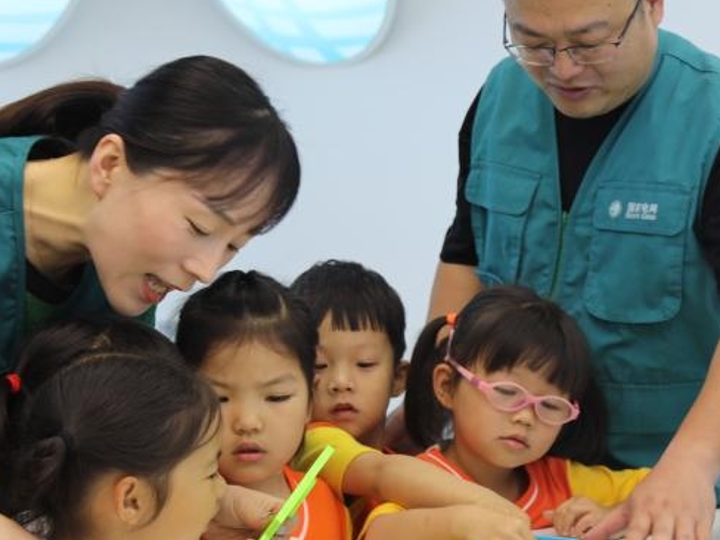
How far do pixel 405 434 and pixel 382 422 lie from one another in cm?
4

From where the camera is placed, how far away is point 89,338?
1.56 m

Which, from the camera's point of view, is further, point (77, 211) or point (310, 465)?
point (310, 465)

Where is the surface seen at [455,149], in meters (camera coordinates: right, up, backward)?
(0.26, 0.33, -4.15)

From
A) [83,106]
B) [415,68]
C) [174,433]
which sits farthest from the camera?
[415,68]

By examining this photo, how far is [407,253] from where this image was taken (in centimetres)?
419

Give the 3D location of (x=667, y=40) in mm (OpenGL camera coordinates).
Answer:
(420, 313, -2055)

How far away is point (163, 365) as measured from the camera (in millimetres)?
1551

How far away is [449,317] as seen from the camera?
2.09m

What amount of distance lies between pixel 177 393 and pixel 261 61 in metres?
2.79

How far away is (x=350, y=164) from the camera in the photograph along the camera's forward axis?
4212 mm

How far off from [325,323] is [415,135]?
1991mm

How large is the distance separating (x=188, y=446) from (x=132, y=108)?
1.18 ft

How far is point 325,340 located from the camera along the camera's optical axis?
7.25ft

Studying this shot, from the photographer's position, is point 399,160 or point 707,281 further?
point 399,160

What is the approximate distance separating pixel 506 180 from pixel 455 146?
2004mm

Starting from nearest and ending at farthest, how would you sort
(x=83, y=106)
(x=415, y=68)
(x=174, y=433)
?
(x=174, y=433)
(x=83, y=106)
(x=415, y=68)

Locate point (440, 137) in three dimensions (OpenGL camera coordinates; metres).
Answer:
(0.22, 0.36, -4.12)

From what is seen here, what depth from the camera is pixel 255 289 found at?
186 cm

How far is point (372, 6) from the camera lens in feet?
13.3

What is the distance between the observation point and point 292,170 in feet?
5.41

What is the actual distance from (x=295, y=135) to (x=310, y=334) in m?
2.40
